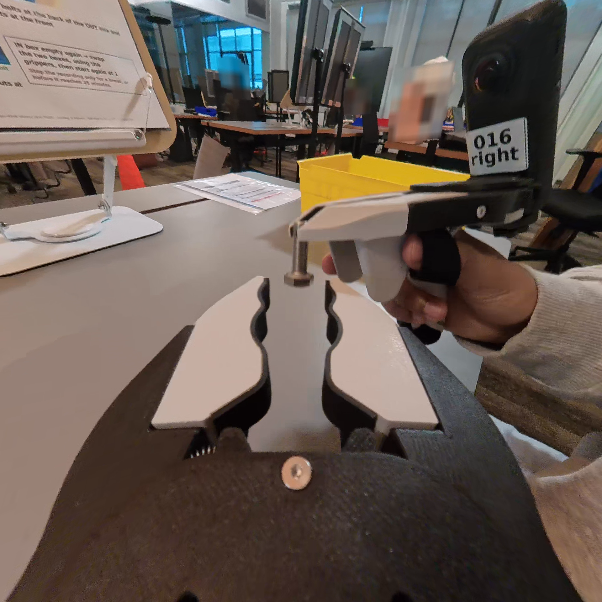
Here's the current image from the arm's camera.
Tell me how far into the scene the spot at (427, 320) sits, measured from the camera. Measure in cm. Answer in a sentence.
Relative to the camera, the spot at (427, 320) sits at a depth of 19.5 cm.
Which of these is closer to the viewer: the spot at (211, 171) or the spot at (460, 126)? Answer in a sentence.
Weighing the spot at (211, 171) against the spot at (460, 126) for camera distance, the nearer is the spot at (460, 126).
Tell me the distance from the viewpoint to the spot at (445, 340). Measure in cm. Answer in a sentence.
The estimated depth of the spot at (445, 340) from the camera is 26.8 cm.
